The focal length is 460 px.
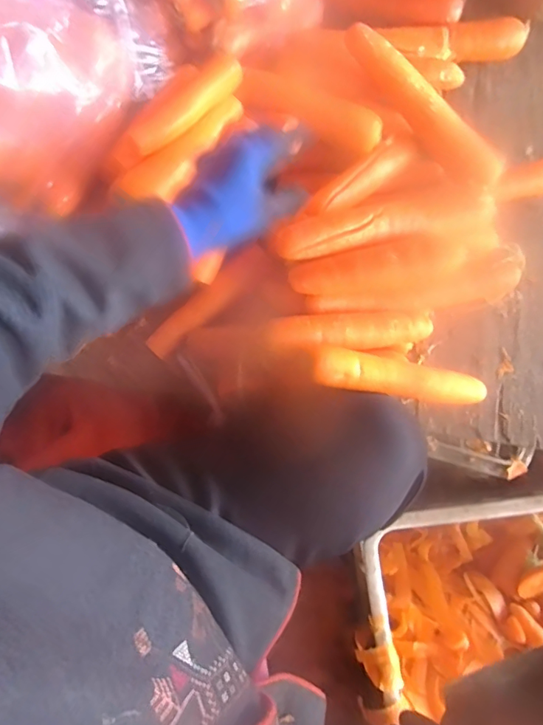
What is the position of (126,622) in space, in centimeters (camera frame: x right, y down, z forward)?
(-6.5, 11.7, 20.6)

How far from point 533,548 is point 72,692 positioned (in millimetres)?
607

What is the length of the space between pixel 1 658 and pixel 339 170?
0.55 metres

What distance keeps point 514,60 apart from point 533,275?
33.1cm

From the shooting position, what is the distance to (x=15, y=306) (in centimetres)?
31.2

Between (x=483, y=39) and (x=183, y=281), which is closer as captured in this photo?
(x=183, y=281)

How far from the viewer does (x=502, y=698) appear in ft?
1.30

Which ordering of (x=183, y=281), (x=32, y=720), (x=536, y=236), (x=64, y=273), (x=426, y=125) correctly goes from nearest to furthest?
(x=32, y=720) → (x=64, y=273) → (x=183, y=281) → (x=426, y=125) → (x=536, y=236)

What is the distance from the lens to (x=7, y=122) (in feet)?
1.26

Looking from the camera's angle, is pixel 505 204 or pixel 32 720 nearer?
pixel 32 720

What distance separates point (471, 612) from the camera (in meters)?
0.57

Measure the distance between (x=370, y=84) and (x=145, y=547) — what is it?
0.54 m

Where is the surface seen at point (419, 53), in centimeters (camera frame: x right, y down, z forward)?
(18.4, -38.5, 57.4)

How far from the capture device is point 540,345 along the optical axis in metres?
0.57

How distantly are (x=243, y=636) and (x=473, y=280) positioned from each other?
404 millimetres

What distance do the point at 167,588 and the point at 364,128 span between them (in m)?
0.52

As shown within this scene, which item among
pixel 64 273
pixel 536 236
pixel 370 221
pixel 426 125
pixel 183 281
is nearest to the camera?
pixel 64 273

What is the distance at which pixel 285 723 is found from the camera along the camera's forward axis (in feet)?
1.16

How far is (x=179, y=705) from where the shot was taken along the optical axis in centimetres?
20.4

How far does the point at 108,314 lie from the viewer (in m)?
0.35

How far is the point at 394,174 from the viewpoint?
1.818ft

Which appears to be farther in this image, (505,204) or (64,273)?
(505,204)

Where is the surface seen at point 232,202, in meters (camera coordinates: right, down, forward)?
(-0.033, -0.135, 0.387)
